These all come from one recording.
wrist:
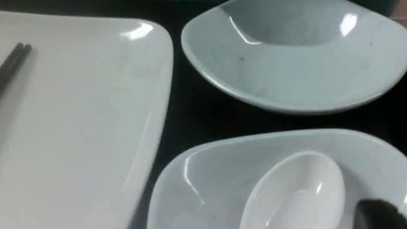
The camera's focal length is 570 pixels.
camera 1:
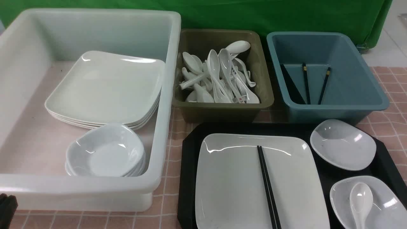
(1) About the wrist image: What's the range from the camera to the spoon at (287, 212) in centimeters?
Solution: 28.4
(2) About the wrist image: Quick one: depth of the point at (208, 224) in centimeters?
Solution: 27.9
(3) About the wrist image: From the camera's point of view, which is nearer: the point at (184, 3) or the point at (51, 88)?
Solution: point at (51, 88)
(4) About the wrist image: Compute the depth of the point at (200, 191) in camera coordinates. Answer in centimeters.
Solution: 28.6
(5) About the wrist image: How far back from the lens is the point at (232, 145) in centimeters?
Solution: 29.2
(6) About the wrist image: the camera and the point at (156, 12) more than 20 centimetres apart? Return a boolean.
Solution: true
